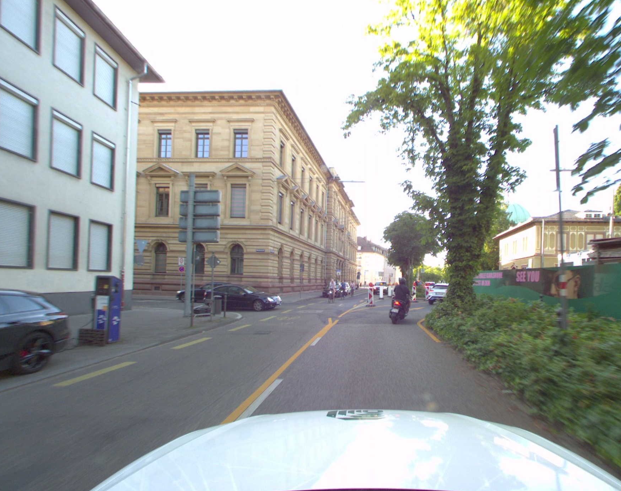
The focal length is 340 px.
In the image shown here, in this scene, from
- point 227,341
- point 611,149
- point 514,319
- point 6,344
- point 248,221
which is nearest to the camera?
point 611,149

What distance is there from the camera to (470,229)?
10.1m

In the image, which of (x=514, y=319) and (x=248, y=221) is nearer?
(x=514, y=319)

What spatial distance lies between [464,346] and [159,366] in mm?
6162

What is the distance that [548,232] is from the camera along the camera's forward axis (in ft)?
141

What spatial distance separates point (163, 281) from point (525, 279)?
1050 inches

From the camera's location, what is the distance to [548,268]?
1005 centimetres

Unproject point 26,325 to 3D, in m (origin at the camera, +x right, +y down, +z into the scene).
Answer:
(-4.81, 1.39, 6.43)

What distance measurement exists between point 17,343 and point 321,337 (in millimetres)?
6092

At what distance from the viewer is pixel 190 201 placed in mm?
15173

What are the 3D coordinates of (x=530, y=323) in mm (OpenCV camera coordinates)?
(4258, 1484, 6115)

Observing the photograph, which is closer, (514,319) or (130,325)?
(514,319)

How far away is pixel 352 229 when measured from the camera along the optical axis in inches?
3105

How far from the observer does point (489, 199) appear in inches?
406

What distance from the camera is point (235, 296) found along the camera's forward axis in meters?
19.2

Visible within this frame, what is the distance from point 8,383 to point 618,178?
27.6 feet

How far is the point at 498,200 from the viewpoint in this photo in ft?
33.3

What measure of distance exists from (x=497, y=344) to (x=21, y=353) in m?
8.03

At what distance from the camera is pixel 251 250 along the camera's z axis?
28.6 metres

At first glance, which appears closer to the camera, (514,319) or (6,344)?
(6,344)

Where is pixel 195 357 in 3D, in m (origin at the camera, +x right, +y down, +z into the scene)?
(-2.42, 2.38, 7.55)

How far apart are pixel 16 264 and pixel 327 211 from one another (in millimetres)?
40463

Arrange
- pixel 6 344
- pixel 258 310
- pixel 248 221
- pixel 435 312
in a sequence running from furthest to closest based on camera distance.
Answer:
pixel 248 221, pixel 258 310, pixel 435 312, pixel 6 344
